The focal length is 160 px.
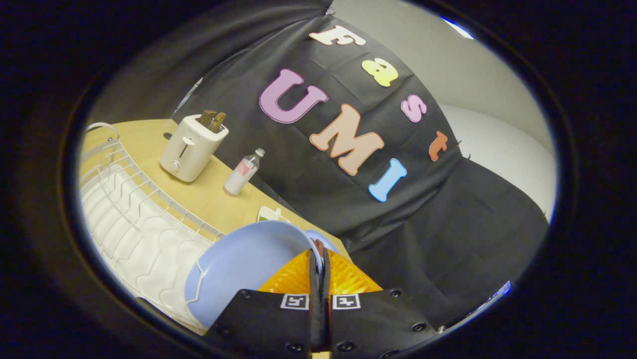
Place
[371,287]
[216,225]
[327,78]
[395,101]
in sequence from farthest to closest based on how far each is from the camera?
[395,101] → [327,78] → [216,225] → [371,287]

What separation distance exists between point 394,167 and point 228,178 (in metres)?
0.89

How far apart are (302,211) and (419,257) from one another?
2.741ft

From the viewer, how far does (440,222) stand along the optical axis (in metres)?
0.88

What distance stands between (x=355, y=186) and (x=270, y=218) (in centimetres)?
53.2

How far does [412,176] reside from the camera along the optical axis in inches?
38.58

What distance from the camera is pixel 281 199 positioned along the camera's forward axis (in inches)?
33.62

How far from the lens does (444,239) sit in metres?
0.77

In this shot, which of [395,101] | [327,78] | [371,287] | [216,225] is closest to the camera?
[371,287]

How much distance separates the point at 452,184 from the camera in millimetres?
983

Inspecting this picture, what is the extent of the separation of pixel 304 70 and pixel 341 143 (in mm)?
508

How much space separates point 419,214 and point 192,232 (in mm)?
1293

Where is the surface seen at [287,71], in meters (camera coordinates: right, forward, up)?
(-0.172, 0.628, 0.681)

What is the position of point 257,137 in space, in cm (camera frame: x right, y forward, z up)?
(-30.8, 72.4, 26.8)

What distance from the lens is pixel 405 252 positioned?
36.02 inches

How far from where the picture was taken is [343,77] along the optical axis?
692mm

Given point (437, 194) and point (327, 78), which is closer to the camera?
point (327, 78)

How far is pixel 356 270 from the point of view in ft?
0.30

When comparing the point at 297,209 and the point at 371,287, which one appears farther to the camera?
the point at 297,209

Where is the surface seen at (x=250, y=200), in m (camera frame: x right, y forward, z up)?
(-0.269, 0.580, -0.065)

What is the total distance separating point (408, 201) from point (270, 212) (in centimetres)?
90.6

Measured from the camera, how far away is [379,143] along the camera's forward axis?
2.808 ft

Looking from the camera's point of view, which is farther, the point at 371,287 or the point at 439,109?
the point at 439,109
